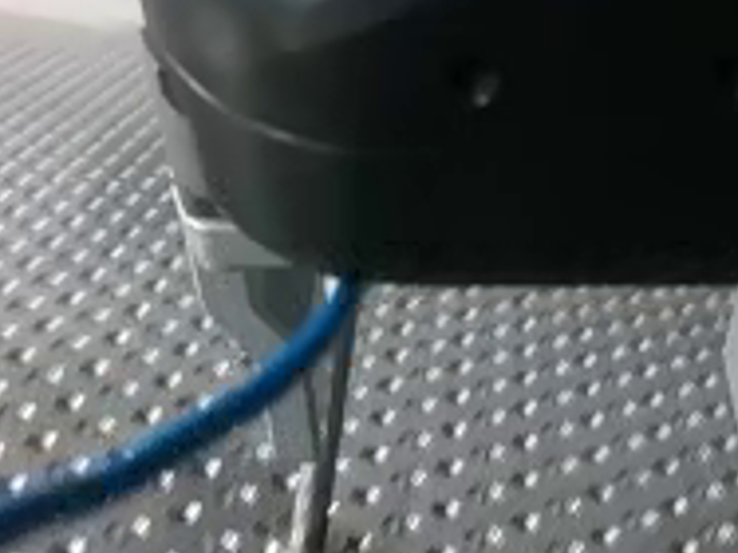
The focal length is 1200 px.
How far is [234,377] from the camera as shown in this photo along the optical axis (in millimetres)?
339

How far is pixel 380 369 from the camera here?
14.00 inches

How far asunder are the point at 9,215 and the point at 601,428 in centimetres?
21.7

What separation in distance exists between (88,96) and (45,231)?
172mm

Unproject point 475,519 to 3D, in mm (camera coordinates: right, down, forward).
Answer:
(26, 59, 288)

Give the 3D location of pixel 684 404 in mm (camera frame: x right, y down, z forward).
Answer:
(97, 39, 361)

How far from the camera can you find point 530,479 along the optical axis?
310 millimetres

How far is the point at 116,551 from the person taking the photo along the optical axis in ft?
0.851

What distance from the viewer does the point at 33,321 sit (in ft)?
1.158

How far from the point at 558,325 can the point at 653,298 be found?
5.5cm

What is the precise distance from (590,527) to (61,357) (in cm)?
15.2

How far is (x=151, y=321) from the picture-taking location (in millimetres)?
364

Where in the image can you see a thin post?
[321,456]

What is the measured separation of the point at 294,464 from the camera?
30.0cm

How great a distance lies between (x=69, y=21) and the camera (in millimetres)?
701
